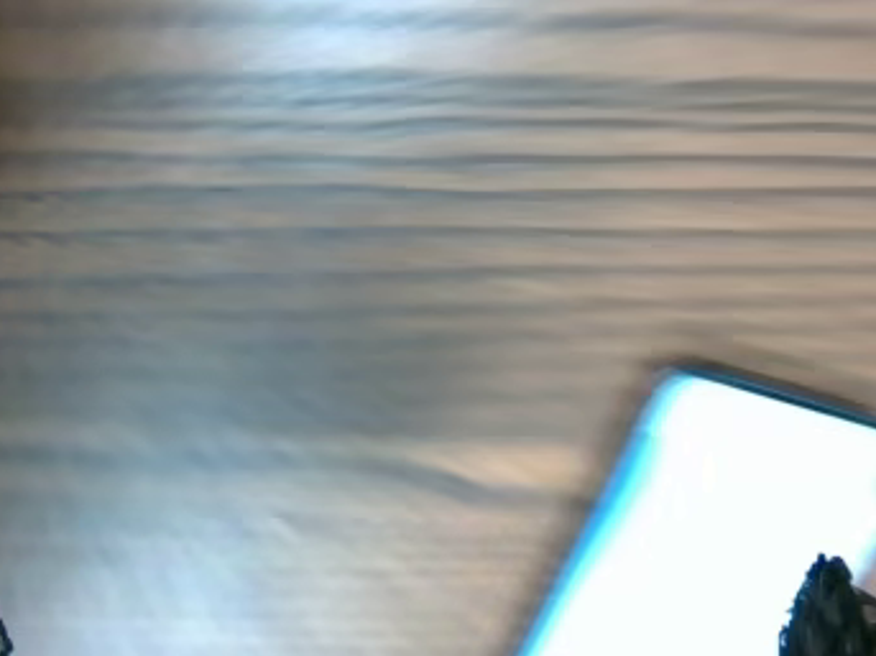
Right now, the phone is 12 centimeters from the gripper tips.
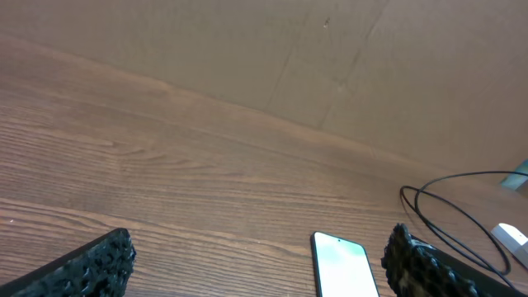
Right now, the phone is 26 centimeters from the gripper tips.
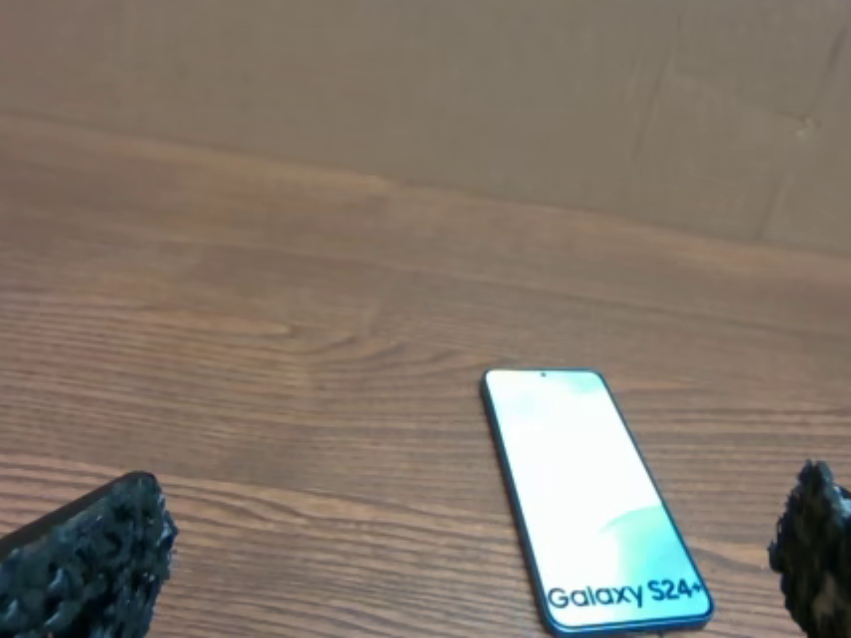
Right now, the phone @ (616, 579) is 21 centimeters from the gripper tips.
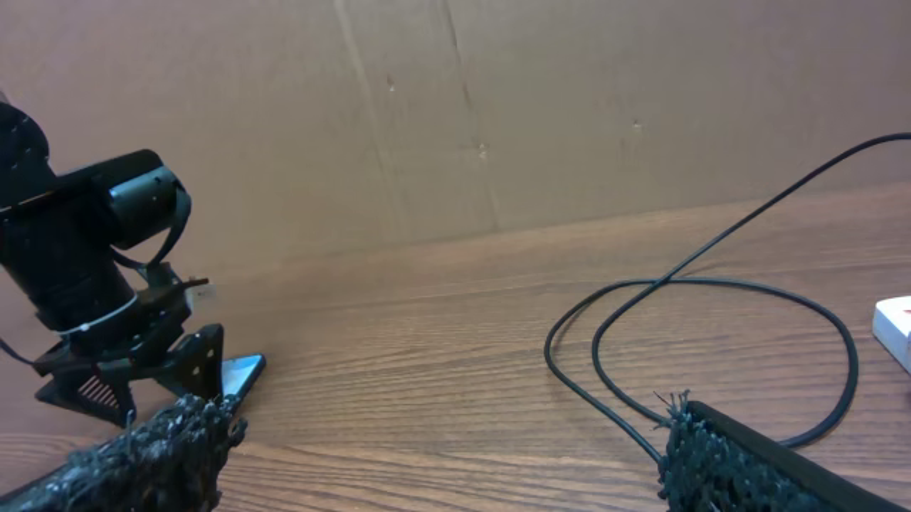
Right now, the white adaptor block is 35 centimeters from the gripper tips.
